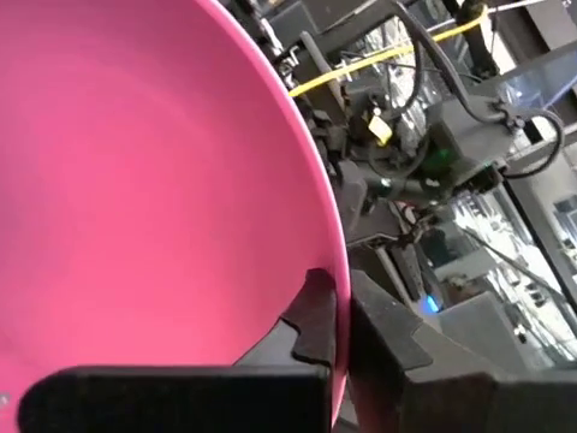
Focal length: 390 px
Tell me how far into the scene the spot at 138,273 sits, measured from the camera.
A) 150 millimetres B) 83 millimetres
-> A) 150 millimetres
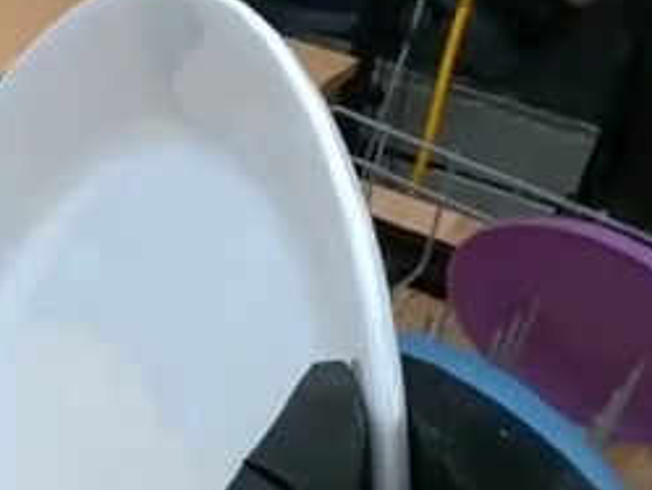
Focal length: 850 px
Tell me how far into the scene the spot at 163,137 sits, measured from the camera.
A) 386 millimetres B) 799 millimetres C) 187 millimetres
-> C) 187 millimetres
